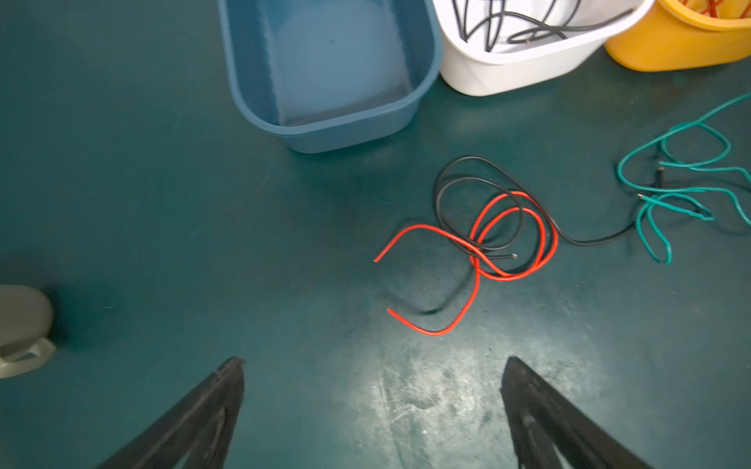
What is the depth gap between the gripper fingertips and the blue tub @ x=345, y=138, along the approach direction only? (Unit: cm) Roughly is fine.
17 cm.

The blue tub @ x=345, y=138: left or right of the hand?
Left.

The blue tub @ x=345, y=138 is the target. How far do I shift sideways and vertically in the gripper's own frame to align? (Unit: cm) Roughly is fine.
2 cm to the left, 5 cm up.

